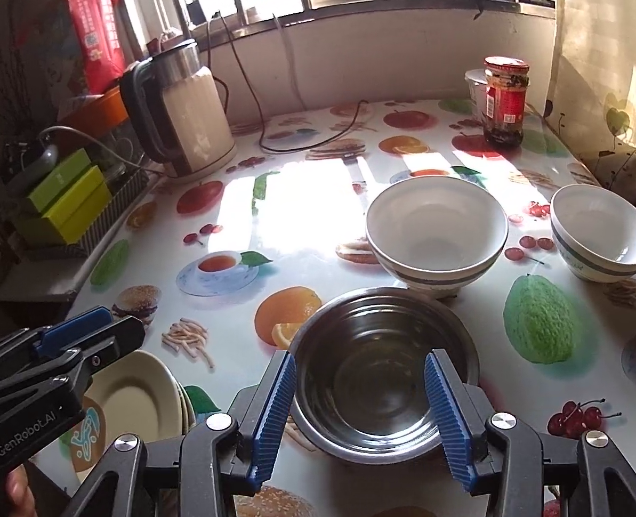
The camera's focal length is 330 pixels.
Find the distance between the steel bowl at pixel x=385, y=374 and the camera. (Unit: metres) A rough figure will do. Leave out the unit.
0.23

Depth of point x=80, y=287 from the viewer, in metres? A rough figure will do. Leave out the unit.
0.45

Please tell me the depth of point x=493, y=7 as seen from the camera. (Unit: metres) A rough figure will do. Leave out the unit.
0.44

